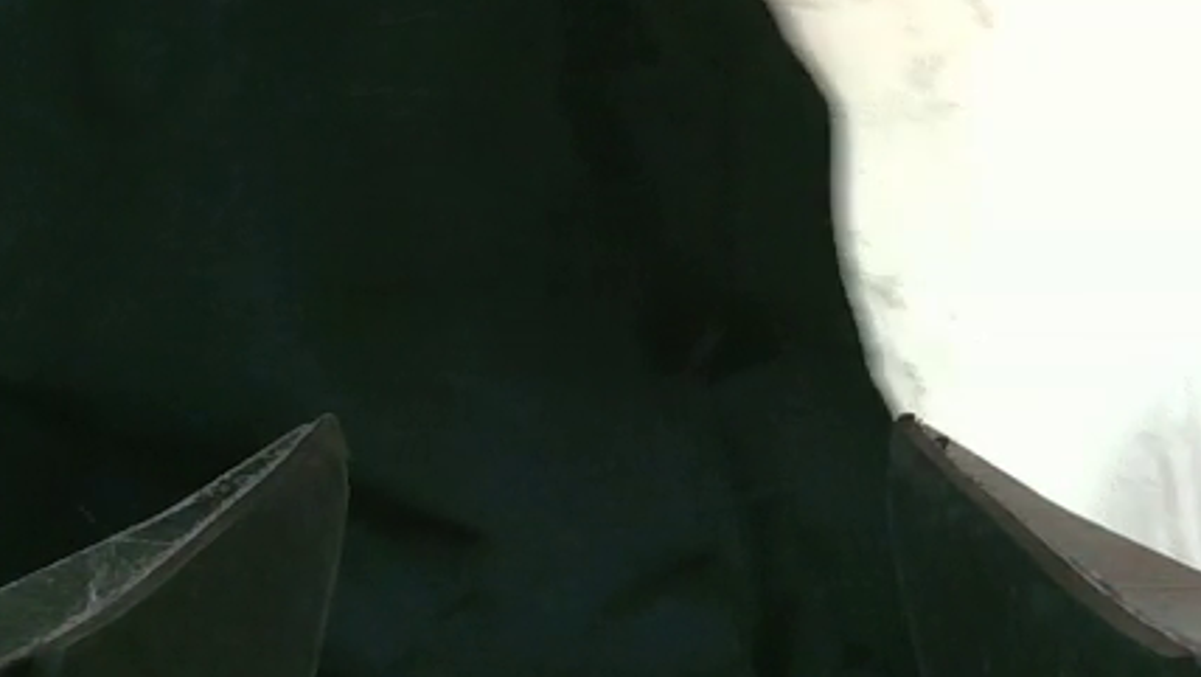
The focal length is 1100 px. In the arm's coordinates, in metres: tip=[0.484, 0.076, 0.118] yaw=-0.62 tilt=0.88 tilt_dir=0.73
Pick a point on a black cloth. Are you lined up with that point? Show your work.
Black cloth: pixel (307, 122)
Spot straight below the gripper: (522, 401)
Error right in the image ≈ -0.041 m
Error up in the image ≈ 0.052 m
Image right, in the arm's axes = (cos(yaw), sin(yaw)) = (cos(-0.62), sin(-0.62)) = (0.814, -0.581)
Image up, in the arm's axes = (-sin(yaw), cos(yaw)) = (0.581, 0.814)
Move = error right × image right + error up × image up = -0.041 × (0.814, -0.581) + 0.052 × (0.581, 0.814) = (-0.003, 0.066) m
Goal = tip + move = (0.484, 0.076) + (-0.003, 0.066) = (0.481, 0.142) m
Length of the move = √((-0.003)² + 0.066²) = 0.066 m
Lined up (within 0.02 m)? 0.066 ≥ 0.02, so no
